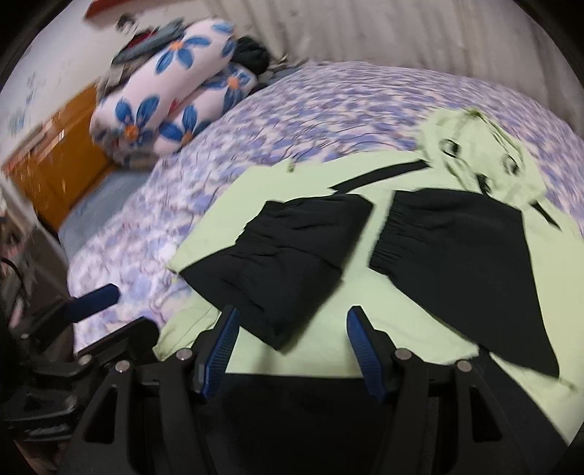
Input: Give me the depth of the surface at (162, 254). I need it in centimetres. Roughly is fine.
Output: 29cm
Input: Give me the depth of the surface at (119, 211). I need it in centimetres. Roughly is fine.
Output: 48cm
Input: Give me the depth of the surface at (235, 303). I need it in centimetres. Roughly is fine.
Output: 19cm
